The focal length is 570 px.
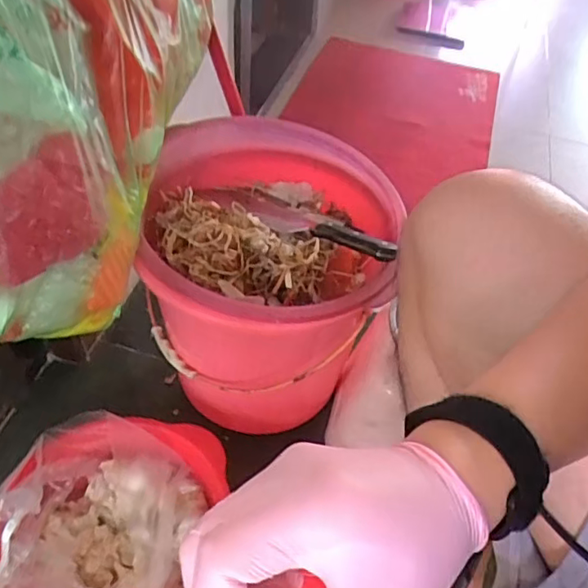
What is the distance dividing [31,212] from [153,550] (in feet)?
1.51

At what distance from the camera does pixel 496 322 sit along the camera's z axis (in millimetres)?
406

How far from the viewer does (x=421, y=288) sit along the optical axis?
448 mm

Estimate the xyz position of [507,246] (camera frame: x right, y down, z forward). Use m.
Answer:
(0.148, -0.033, 0.396)

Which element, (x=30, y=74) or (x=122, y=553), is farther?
(x=122, y=553)

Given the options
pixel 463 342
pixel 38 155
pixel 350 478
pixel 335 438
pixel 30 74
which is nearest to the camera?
pixel 350 478

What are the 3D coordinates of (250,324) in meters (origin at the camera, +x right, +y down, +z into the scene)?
(-0.045, 0.031, 0.584)

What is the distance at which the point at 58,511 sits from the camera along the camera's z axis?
0.72m

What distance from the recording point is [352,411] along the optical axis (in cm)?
78.3

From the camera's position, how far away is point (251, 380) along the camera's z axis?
2.271 ft

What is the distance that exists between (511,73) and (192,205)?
6.603ft

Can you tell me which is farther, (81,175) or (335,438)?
(335,438)

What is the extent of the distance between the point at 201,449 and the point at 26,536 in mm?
221

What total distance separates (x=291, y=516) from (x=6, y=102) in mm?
285

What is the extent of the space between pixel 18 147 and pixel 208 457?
453mm

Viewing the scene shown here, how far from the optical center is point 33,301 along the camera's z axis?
42.9cm

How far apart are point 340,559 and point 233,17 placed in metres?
1.18

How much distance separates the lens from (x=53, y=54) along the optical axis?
0.36m

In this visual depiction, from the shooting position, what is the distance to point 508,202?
41.0 cm

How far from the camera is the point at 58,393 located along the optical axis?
35.15 inches

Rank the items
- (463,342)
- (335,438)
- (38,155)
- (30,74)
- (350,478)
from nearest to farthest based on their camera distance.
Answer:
(350,478) < (30,74) < (38,155) < (463,342) < (335,438)

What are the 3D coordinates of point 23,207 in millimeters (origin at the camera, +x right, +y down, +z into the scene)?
(-177, -57, 372)

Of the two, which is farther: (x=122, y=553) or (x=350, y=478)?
(x=122, y=553)
